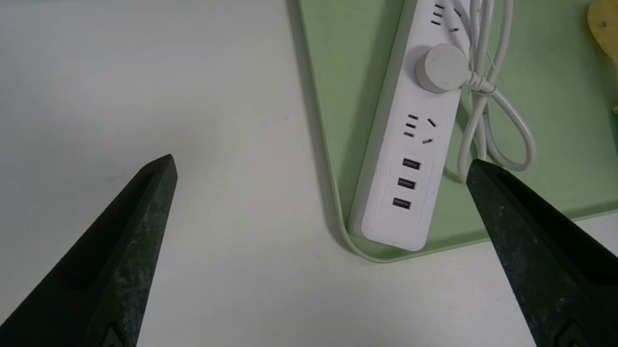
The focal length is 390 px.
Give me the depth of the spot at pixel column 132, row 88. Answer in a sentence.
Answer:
That's 10.7 inches.
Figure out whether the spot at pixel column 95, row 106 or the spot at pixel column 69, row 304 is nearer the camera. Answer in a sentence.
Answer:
Pretty sure it's the spot at pixel column 69, row 304.
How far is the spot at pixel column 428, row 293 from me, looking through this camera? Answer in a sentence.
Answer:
I'd estimate 11.9 inches.
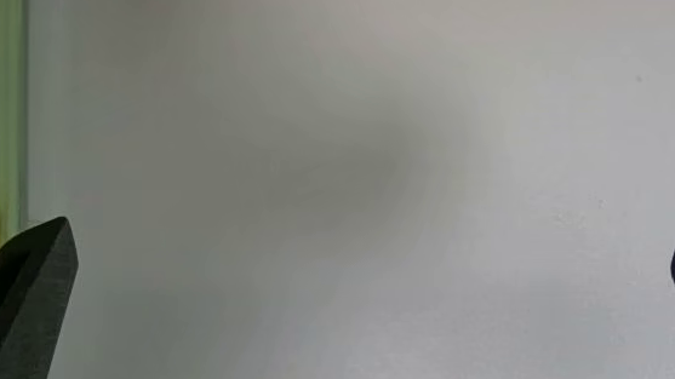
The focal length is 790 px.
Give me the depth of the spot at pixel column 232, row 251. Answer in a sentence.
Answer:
That's 9.9 inches.
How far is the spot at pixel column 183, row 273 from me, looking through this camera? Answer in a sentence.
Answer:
I'd estimate 9.9 inches.
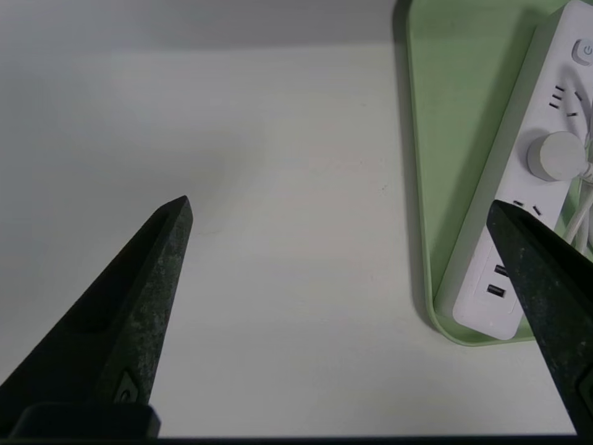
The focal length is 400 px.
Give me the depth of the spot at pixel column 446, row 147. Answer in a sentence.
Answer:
That's 11.5 inches.
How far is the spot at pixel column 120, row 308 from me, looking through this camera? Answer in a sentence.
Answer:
I'd estimate 3.1 inches.
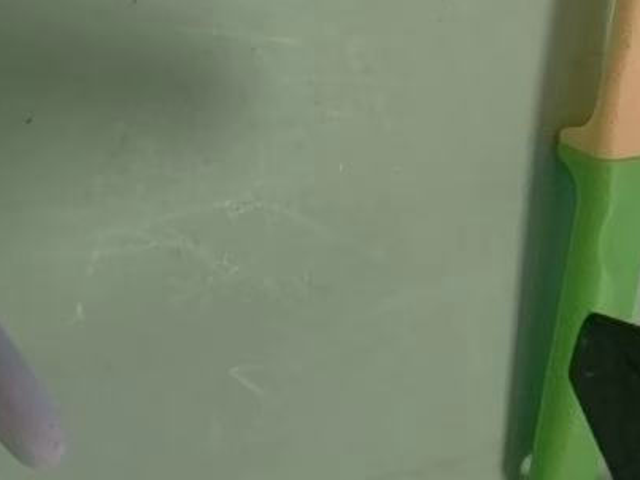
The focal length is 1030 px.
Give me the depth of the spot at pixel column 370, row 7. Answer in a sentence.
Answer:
That's 7.0 inches.
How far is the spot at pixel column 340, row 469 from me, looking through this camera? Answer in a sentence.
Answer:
I'd estimate 8.0 inches.
